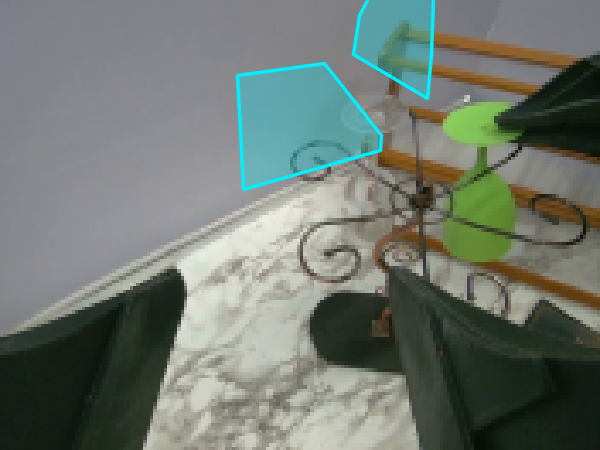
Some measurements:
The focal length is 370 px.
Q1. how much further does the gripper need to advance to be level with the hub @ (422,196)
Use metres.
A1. ~0.150 meters

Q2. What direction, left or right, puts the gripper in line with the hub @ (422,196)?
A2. right

